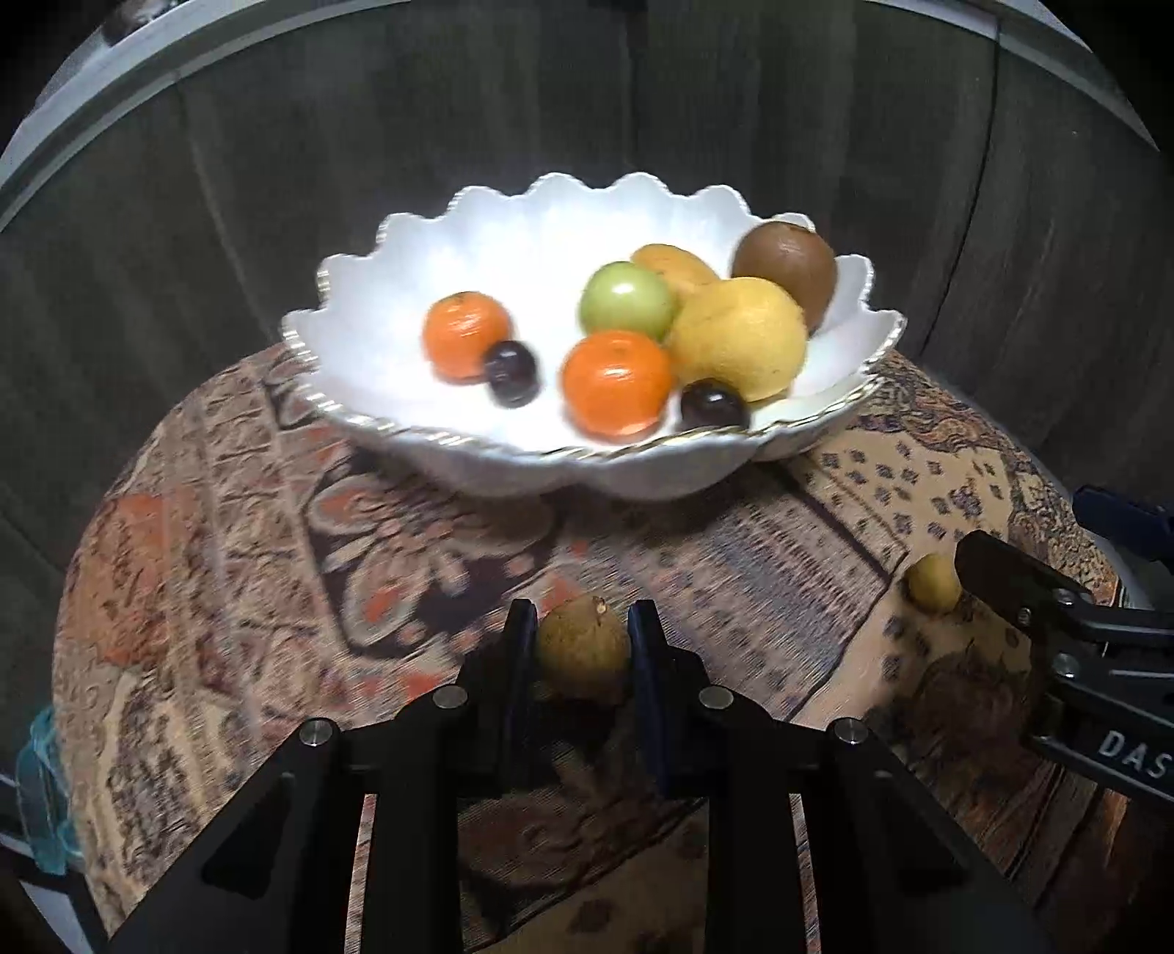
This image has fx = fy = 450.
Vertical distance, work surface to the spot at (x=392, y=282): 4.3 centimeters
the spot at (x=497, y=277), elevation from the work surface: 2.0 centimeters
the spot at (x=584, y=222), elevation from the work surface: 3.8 centimeters
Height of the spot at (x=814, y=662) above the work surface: 0.0 centimeters
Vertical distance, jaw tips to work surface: 1.8 centimeters
